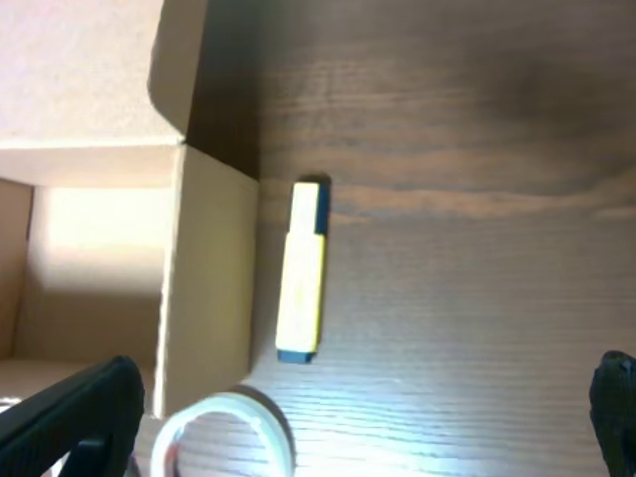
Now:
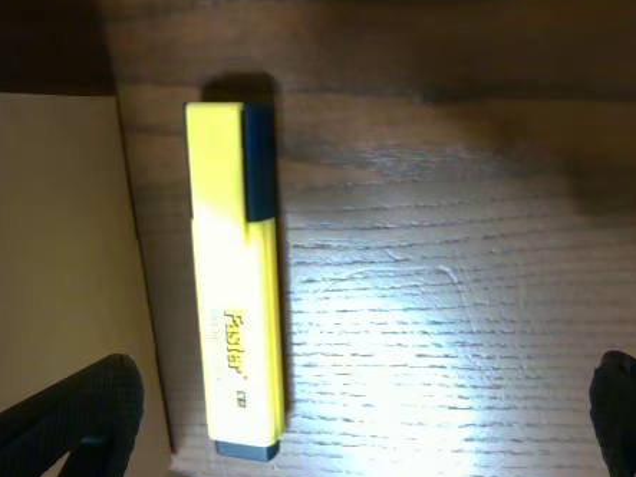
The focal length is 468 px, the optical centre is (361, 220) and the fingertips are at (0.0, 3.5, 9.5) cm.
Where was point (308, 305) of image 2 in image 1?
[335, 282]
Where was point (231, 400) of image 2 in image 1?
[292, 326]
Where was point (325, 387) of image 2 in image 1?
[340, 329]
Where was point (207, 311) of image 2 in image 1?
[288, 277]
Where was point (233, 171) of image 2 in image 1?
[312, 210]
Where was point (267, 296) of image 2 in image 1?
[317, 272]
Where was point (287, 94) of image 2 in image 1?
[335, 185]
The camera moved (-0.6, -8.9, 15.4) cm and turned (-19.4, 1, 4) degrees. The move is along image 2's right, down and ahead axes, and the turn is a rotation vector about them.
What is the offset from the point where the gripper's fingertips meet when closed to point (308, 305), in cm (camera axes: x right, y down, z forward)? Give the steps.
In image 1: (335, 282)
Lens distortion: small
Corrected for the turn = (335, 282) rotated by (19.4, -1, -4) degrees = (325, 124)
Parallax in y = 124 − 305 = -181 px
Pixels from centre = 124 − 220 = -96 px
Depth = (focal length × move down − pixels from centre × move ahead) / parallax = (468 × (-8.9) − (-96) × 15.4) / (-181) = (-4165.2 − (-1478.4)) / (-181) = -2686.8 / (-181) = 14.8 cm
Right of the camera = (x − centre x) × depth / focal length = (308 − 361) × 14.8 / 468 = -1.7 cm
Down from the camera = (y − centre y) × depth / focal length = (305 − 220) × 14.8 / 468 = 2.7 cm
From the fingertips = (right, down, depth) − fingertips = (-1.7, 2.7, 14.8) − (0.0, 3.5, 9.5) = (-1.7, -0.8, 5.3) cm
Between the fingers? no
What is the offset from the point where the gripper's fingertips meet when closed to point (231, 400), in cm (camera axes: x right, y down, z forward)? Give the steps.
In image 1: (292, 326)
Lens distortion: small
Corrected for the turn = (292, 326) rotated by (19.4, -1, -4) degrees = (287, 170)
Parallax in y = 170 − 400 = -230 px
Pixels from centre = 170 − 220 = -50 px
Depth = (focal length × move down − pixels from centre × move ahead) / parallax = (468 × (-8.9) − (-50) × 15.4) / (-230) = (-4165.2 − (-770)) / (-230) = -3395.2 / (-230) = 14.8 cm
Right of the camera = (x − centre x) × depth / focal length = (231 − 361) × 14.8 / 468 = -4.1 cm
Down from the camera = (y − centre y) × depth / focal length = (400 − 220) × 14.8 / 468 = 5.7 cm
From the fingertips = (right, down, depth) − fingertips = (-4.1, 5.7, 14.8) − (0.0, 3.5, 9.5) = (-4.1, 2.2, 5.3) cm
Between the fingers? no
